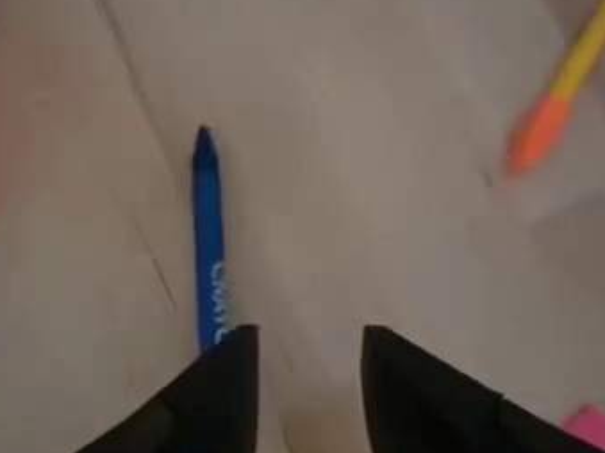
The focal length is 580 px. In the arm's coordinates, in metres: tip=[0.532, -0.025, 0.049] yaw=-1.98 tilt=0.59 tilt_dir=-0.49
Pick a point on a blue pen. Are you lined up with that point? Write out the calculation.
Blue pen: at (211, 238)
Where the gripper would land: (296, 370)
Gap right in the image: about -0.024 m
Gap up in the image: about 0.034 m
Image right, in the arm's axes = (cos(yaw), sin(yaw)) = (cos(-1.98), sin(-1.98)) = (-0.398, -0.917)
Image up, in the arm's axes = (-sin(yaw), cos(yaw)) = (0.917, -0.398)
Move = gap right * image right + gap up * image up = -0.024 * (-0.398, -0.917) + 0.034 * (0.917, -0.398) = (0.041, 0.008) m
Goal = tip + move = (0.532, -0.025) + (0.041, 0.008) = (0.573, -0.017) m
Distance to move = sqrt(0.041^2 + 0.008^2) = 0.042 m
Lined up (within 0.02 m)? 0.042 >= 0.02, so no
